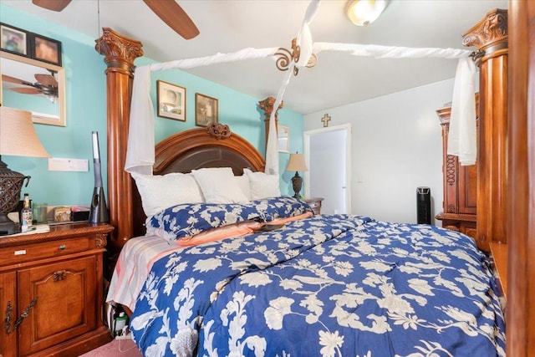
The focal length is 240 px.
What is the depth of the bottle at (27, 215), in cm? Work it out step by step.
Opposite edges: (26, 193), (26, 231)
Real size ≈ 24.2 cm
Apparent size = 231 - 193 = 38 px
Distance from the camera = focal length · real size / apparent size = 240 · 24.2 / 38 = 152.8 cm
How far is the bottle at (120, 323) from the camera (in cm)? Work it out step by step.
Opposite edges: (122, 310), (119, 336)
Real size ≈ 18.3 cm
Apparent size = √((122 - 119)² + (336 - 310)²) = 26 px
Distance from the camera = focal length · real size / apparent size = 240 · 18.3 / 26 = 168.9 cm
